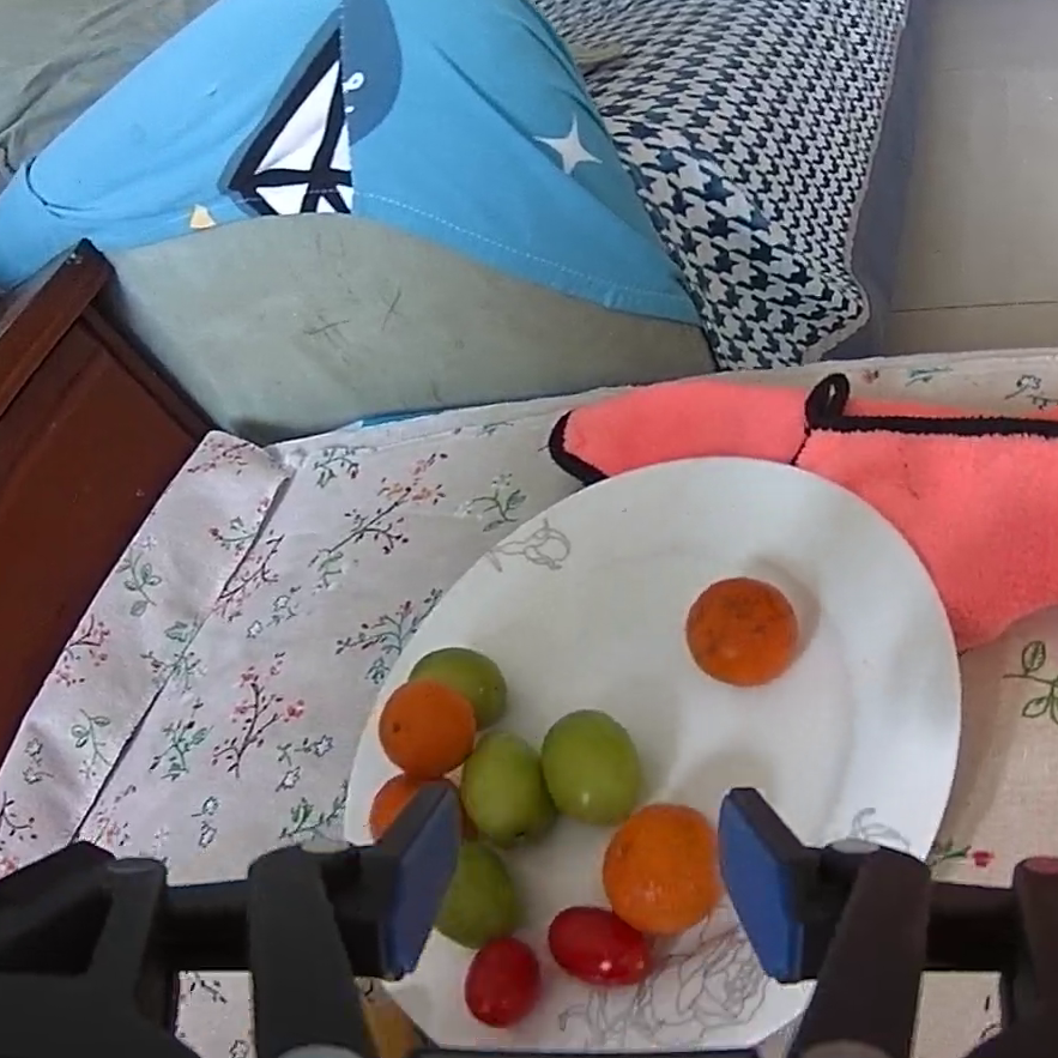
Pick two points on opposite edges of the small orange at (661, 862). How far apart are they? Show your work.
Actual span ≈ 3.3 cm
Edge pixels: (661, 804), (661, 935)
Span in pixels = 935 − 804 = 131 px
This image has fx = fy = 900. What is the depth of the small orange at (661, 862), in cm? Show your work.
Depth = focal length × actual span ÷ span in pixels = 900 × 3.3 ÷ 131 = 22.7 cm
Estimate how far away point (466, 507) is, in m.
0.402
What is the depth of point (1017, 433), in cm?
21.8
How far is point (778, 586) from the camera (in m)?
0.268
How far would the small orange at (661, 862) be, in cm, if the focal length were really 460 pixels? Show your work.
Depth = focal length × actual span ÷ span in pixels = 460 × 3.3 ÷ 131 = 11.6 cm
